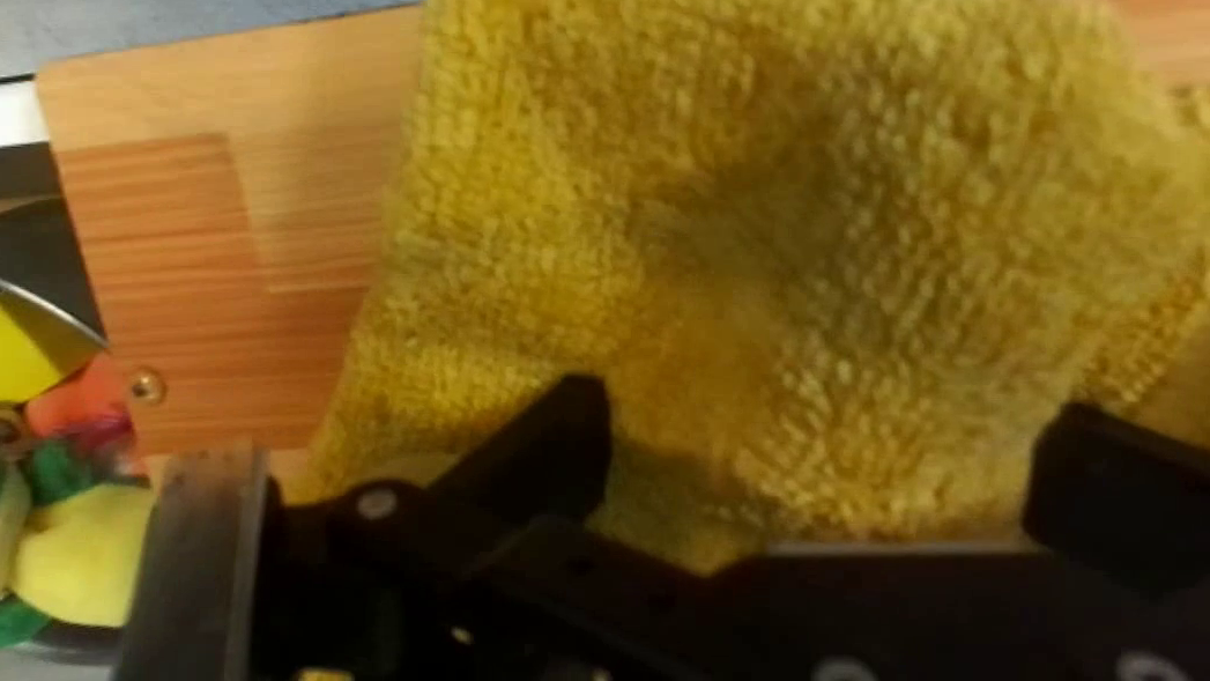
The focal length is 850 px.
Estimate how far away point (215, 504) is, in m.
0.098
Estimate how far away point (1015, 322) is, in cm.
11.1
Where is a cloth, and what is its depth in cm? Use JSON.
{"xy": [728, 230], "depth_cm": 12.1}
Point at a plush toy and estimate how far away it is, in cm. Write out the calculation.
Location: (88, 555)
Opposite edges: (36, 449), (36, 634)
Size in pixels = 634 - 449 = 185 px
Physical size ≈ 4.9 cm
Depth = focal length · physical size / size in pixels = 850 · 4.9 / 185 = 22.5 cm
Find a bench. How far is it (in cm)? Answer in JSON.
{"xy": [184, 278], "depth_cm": 15.8}
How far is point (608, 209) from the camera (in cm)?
12.3
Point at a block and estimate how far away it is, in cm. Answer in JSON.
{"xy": [6, 348], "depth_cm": 24.6}
